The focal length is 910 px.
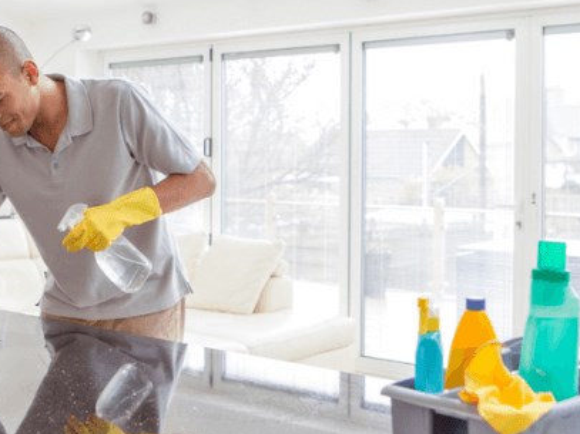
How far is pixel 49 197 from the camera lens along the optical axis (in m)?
2.08

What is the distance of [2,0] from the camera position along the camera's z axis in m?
6.49

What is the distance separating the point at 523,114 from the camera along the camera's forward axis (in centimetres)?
496

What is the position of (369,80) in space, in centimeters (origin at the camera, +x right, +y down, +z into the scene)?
(48, -83, 552)

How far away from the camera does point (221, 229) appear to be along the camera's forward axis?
625cm

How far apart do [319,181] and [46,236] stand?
12.3 feet

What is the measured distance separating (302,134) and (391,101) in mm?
641

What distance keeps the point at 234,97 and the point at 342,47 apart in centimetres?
93

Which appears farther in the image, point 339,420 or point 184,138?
point 184,138

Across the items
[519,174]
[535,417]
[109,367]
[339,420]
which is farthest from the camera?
[519,174]

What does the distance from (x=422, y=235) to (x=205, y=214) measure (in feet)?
5.22

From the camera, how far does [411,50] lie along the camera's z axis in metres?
5.36

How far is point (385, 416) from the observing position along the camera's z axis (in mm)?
1273

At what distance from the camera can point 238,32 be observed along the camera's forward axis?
18.9ft

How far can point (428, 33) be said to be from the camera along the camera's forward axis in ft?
17.2

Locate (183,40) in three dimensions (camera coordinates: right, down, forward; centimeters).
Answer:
(-73, -120, 615)

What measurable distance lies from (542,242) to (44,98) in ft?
4.34

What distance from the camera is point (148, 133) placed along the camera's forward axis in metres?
2.09

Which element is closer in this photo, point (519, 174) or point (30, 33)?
point (519, 174)

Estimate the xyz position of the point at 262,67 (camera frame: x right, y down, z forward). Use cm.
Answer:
(-18, -98, 597)

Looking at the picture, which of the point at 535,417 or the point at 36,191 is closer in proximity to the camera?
the point at 535,417

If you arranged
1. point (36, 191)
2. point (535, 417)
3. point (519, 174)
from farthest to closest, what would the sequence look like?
point (519, 174)
point (36, 191)
point (535, 417)

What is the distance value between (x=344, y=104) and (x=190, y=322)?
5.55 feet
